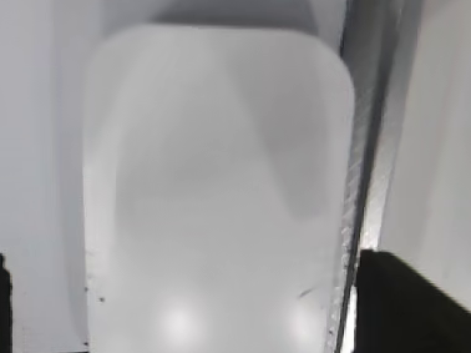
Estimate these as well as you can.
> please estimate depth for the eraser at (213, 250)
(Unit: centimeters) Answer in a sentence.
The eraser at (213, 250) lies at roughly 16.2 cm from the camera.
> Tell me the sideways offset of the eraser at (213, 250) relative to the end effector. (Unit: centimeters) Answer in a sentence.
The lateral move that lines the hand up with the eraser at (213, 250) is 1.0 cm right.
